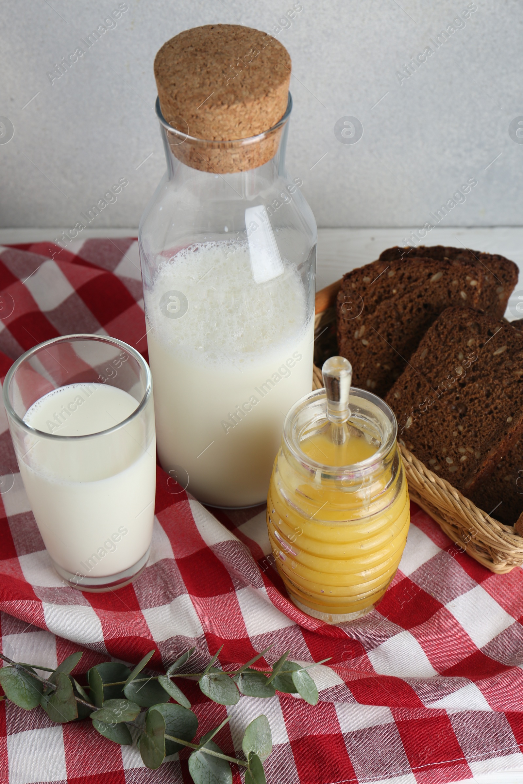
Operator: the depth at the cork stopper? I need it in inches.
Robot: about 22.0 inches
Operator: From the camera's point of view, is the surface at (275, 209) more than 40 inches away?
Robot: no
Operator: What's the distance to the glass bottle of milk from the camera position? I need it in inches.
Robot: about 24.6 inches
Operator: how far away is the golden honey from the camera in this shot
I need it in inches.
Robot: about 23.9 inches
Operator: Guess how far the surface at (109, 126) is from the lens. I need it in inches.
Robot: about 32.5 inches
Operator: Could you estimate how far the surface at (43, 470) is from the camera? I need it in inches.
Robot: about 23.5 inches
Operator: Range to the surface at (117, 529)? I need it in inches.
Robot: about 24.8 inches
